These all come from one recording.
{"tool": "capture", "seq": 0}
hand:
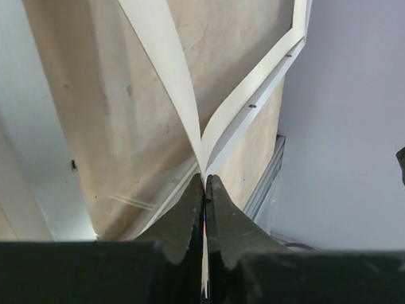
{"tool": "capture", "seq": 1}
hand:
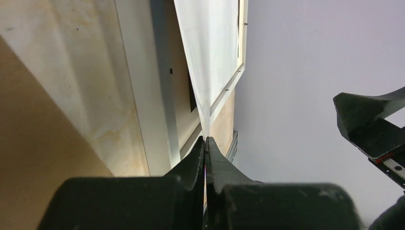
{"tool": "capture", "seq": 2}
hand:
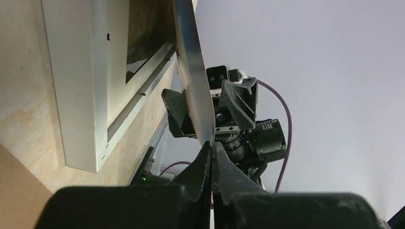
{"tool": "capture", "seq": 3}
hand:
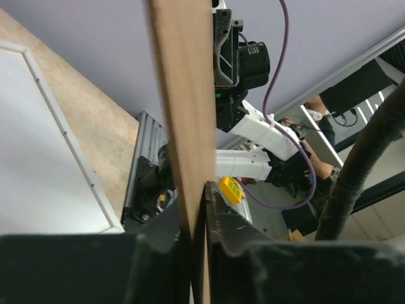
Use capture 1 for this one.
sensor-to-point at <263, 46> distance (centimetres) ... 59.0
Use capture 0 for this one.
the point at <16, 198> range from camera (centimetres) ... 11.8
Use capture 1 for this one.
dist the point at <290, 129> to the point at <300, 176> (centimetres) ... 18.2
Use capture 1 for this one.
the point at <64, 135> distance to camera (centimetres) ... 10.7
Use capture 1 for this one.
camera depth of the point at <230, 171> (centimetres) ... 8.4
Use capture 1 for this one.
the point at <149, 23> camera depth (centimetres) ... 13.4
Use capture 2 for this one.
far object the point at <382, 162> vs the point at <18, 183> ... point at <382, 162>
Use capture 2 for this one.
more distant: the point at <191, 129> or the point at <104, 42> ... point at <191, 129>
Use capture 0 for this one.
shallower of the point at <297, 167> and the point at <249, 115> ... point at <249, 115>
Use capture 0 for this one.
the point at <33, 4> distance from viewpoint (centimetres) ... 11.8
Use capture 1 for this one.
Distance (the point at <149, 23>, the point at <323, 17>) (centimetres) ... 54.7
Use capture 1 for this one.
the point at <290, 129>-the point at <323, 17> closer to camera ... point at <323, 17>
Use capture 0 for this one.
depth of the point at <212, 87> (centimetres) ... 28.3
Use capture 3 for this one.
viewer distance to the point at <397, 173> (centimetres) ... 390.2
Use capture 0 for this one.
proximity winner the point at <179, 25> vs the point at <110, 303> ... point at <110, 303>
